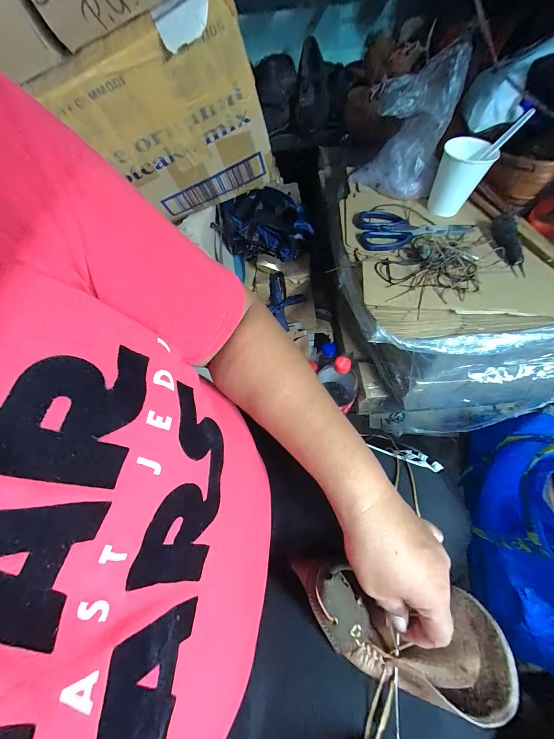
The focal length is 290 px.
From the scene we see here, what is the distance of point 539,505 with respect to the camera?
340mm

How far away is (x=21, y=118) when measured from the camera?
125mm

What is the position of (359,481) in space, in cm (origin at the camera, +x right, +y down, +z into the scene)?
(6.2, 8.5, 22.0)

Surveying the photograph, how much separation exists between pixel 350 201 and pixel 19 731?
608 mm

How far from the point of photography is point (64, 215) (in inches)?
5.28

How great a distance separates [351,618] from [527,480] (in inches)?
11.40

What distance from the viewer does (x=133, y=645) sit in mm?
132

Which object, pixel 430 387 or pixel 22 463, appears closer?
pixel 22 463

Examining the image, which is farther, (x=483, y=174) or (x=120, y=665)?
(x=483, y=174)

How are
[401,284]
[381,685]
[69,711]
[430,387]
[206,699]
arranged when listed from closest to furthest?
[69,711]
[206,699]
[381,685]
[401,284]
[430,387]

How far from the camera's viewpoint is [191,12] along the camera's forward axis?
0.259 m

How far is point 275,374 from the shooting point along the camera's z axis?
24.5cm

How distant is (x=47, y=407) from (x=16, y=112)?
0.127m

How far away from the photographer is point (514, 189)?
17.73 inches

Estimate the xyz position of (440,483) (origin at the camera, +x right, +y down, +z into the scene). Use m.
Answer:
(0.194, 0.134, 0.344)

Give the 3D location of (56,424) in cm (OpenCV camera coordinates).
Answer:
(-9.5, 2.4, 12.6)

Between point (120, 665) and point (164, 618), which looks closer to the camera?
point (120, 665)

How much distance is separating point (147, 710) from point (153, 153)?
1.624ft

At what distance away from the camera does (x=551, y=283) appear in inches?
15.67

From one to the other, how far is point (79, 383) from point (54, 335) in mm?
23

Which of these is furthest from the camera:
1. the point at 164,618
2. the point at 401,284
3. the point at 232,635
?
the point at 401,284

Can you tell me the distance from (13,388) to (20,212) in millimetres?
73

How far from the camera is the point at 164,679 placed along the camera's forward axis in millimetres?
142
